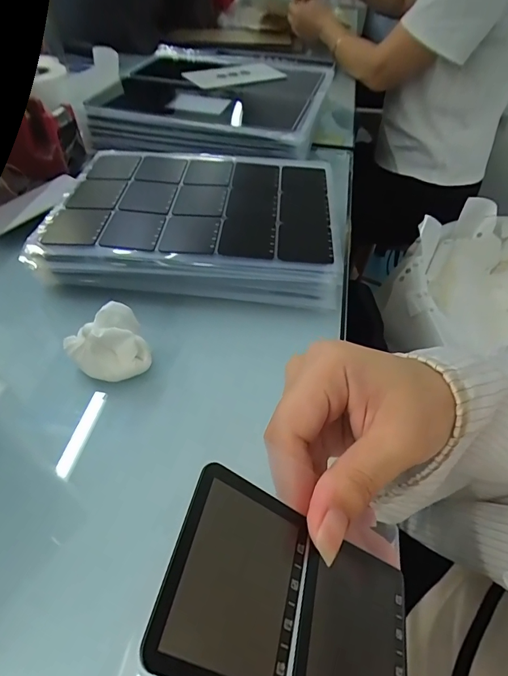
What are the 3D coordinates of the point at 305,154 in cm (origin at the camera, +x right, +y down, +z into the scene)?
(6.5, -23.3, 52.7)

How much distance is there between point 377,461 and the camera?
0.161m

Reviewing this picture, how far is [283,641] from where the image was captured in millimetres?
129

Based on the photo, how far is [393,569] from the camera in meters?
0.169

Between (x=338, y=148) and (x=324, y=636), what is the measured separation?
640 mm

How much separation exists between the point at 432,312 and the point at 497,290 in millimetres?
275

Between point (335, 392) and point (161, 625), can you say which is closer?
point (161, 625)

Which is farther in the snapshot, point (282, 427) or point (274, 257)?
point (274, 257)

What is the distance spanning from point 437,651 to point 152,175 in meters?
0.491

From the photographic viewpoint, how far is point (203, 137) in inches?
21.49

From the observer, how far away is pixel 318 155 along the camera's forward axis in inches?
24.62

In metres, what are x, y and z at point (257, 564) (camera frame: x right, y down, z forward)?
(0.001, 0.074, 0.135)

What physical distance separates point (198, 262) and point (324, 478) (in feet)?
0.828

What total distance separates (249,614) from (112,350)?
0.751 feet

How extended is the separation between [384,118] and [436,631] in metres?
1.092

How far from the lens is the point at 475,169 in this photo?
92.9 centimetres

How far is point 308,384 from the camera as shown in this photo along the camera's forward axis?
17.6 centimetres

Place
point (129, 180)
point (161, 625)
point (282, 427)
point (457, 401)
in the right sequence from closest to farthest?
point (161, 625)
point (282, 427)
point (457, 401)
point (129, 180)

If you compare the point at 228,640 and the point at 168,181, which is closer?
the point at 228,640

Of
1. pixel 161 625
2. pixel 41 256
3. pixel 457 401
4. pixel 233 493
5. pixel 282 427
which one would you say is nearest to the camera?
pixel 161 625

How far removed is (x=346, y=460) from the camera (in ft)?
0.531

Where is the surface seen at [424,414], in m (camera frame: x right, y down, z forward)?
(0.072, 0.032, 0.176)

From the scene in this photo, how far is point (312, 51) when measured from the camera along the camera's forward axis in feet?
3.628
